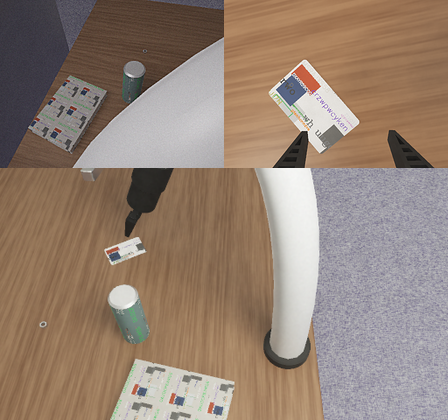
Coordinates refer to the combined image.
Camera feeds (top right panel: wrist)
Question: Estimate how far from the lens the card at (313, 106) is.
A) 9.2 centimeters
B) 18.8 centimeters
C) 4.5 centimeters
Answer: B

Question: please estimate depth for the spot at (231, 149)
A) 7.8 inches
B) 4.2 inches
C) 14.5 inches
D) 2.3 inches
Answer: A

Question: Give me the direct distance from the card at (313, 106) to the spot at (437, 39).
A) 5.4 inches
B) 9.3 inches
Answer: A

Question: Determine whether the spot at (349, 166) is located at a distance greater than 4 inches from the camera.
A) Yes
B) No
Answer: A

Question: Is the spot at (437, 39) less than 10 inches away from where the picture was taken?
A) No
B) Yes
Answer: B

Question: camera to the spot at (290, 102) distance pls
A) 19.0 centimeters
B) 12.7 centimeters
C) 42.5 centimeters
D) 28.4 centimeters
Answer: A

